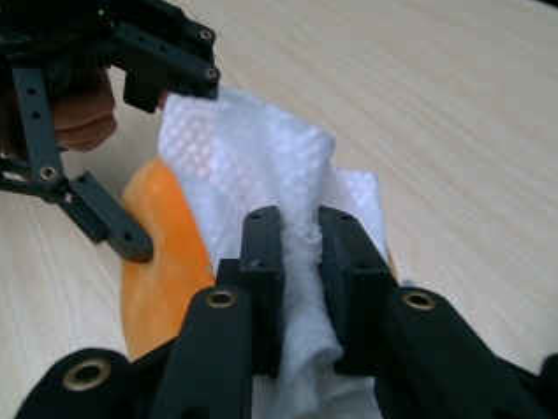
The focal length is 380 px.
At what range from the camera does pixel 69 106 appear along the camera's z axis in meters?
0.184

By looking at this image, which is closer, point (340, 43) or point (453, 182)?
point (453, 182)

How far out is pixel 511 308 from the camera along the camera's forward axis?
0.224 metres

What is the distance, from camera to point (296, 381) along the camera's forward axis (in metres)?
0.073

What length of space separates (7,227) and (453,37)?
1.414ft

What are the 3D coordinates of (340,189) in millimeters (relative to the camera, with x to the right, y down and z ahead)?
(23, -7, 143)

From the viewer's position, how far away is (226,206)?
12.1 cm

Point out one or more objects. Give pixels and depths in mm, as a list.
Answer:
- orange plush (157,254): 130 mm

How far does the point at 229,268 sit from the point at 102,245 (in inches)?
7.74

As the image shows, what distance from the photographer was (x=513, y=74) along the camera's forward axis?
1.166ft

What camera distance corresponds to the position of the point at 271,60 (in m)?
0.372

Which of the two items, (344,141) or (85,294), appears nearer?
(85,294)

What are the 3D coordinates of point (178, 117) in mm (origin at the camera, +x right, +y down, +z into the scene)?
(-40, -37, 152)

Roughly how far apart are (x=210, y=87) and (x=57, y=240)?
0.158m

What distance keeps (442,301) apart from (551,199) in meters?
0.257

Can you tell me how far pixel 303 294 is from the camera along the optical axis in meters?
0.087

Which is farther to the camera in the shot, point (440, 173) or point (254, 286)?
point (440, 173)

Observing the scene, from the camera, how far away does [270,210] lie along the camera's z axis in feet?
0.339
